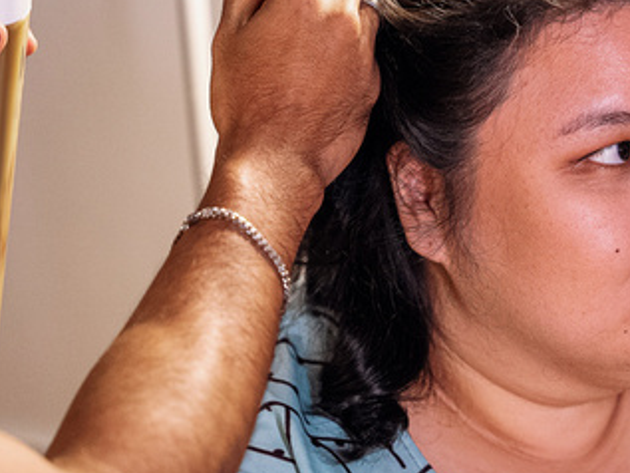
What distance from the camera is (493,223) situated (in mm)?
1361

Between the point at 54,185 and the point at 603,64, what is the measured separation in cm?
111

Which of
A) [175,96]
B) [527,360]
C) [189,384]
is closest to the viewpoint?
[189,384]

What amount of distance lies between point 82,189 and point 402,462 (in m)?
0.96

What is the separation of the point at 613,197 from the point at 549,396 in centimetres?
25

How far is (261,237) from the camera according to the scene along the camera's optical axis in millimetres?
1017

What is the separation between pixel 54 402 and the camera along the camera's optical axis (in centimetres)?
223

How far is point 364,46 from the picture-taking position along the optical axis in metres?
1.27

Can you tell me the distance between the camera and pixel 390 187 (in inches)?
58.7

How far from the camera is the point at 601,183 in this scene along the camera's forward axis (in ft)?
4.25

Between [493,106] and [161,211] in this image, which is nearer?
[493,106]

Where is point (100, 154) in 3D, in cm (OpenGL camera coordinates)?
(-34, 13, -213)

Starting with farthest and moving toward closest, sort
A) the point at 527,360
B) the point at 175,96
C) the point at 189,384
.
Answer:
the point at 175,96, the point at 527,360, the point at 189,384

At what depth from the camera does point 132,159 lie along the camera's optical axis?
6.95ft

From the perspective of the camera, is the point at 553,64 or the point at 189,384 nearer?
the point at 189,384

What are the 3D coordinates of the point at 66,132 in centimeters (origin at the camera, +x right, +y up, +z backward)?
(-39, 17, -212)

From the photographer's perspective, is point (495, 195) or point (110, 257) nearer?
point (495, 195)

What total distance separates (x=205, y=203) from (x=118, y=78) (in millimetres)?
1070

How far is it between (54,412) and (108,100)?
0.54m

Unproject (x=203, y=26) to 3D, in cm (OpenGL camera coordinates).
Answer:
(-16, 31, -196)

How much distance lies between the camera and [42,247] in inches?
86.0

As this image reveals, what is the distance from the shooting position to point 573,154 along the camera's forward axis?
4.27 feet

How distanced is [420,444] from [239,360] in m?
0.54
